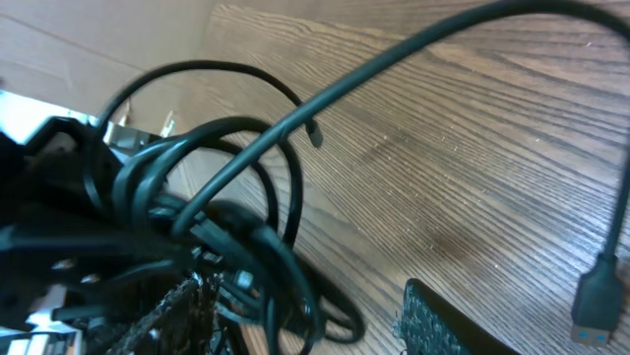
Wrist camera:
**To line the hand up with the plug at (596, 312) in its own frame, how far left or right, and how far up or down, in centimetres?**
right 13.1, down 4.7

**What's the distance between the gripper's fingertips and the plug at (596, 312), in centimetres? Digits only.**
14.4

